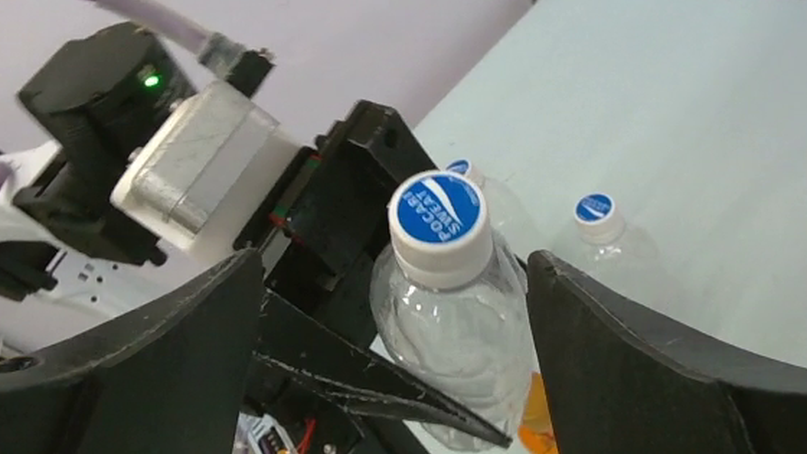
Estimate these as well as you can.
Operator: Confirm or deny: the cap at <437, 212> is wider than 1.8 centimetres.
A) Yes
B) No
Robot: A
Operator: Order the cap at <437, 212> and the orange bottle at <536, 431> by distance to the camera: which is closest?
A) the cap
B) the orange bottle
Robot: A
